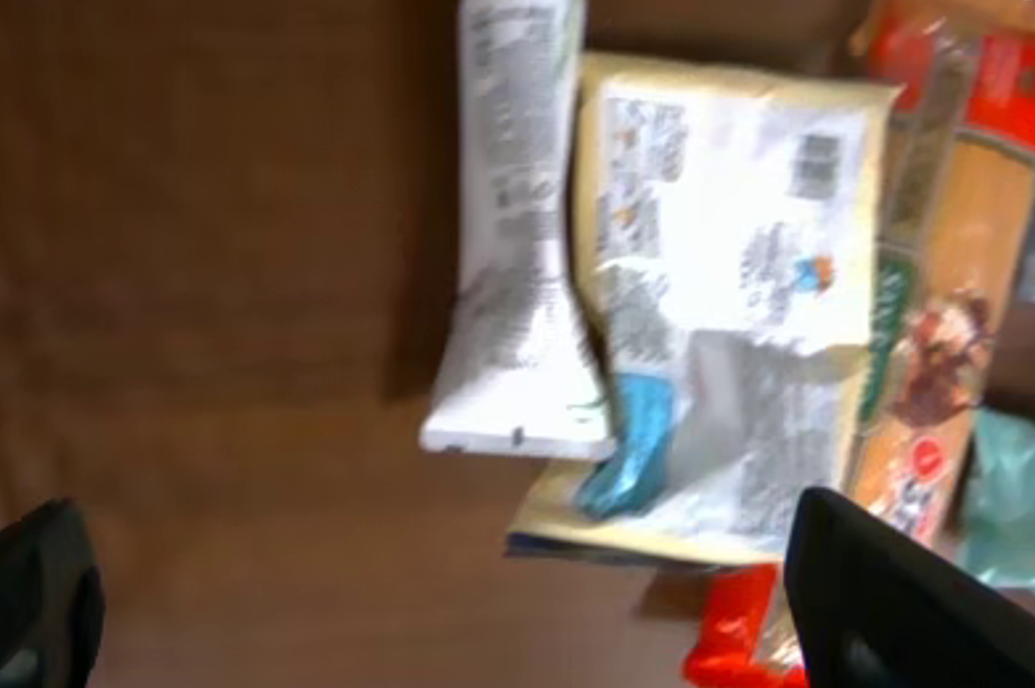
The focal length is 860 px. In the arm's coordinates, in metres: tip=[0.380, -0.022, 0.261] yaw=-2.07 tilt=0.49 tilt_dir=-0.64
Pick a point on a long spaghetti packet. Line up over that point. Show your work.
Long spaghetti packet: at (964, 38)
Spot straight below the gripper: (398, 337)
Offset right in the picture: about 0.231 m
Offset up in the picture: about 0.125 m
Picture right, in the arm's axes = (cos(yaw), sin(yaw)) = (cos(-2.07), sin(-2.07)) = (-0.479, -0.878)
Picture up, in the arm's axes = (-sin(yaw), cos(yaw)) = (0.878, -0.479)
Move = offset right * picture right + offset up * picture up = 0.231 * (-0.479, -0.878) + 0.125 * (0.878, -0.479) = (-0.001, -0.263) m
Target = tip + move = (0.380, -0.022) + (-0.001, -0.263) = (0.379, -0.285) m
Distance to move = sqrt((-0.001)^2 + (-0.263)^2) = 0.263 m
Lined up already (within 0.02 m)? 0.263 >= 0.02, so no
